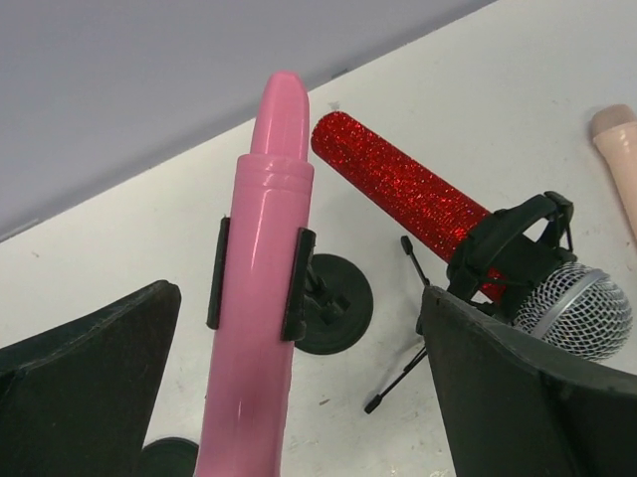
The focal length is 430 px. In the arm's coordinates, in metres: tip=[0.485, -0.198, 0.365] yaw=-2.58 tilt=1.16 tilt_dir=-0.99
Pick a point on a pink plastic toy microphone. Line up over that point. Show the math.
Pink plastic toy microphone: at (259, 238)
Spot straight below the gripper: (301, 300)
Gap right in the image ≈ -0.016 m
Gap up in the image ≈ 0.022 m
Image right, in the arm's axes = (cos(yaw), sin(yaw)) = (cos(-2.58), sin(-2.58)) = (-0.846, -0.533)
Image up, in the arm's axes = (-sin(yaw), cos(yaw)) = (0.533, -0.846)
Move = gap right * image right + gap up * image up = -0.016 * (-0.846, -0.533) + 0.022 * (0.533, -0.846) = (0.025, -0.010) m
New position = tip + move = (0.485, -0.198) + (0.025, -0.010) = (0.510, -0.208) m
Length of the move = sqrt(0.025^2 + (-0.010)^2) = 0.027 m
Lined up before moving (within 0.02 m)? 0.027 >= 0.02, so no
